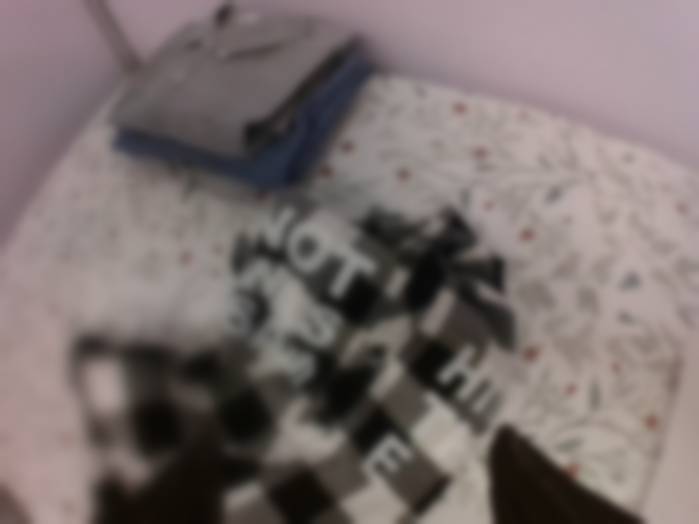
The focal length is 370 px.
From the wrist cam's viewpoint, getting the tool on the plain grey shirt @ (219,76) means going up.
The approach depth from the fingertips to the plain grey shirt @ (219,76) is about 12.6 inches.
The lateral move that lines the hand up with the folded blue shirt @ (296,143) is 2.0 inches left.
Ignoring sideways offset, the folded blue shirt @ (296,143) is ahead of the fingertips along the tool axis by 11.0 inches.
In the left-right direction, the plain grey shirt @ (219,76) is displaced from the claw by 5.3 inches left.
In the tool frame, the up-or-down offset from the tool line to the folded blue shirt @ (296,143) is 1.7 inches up.
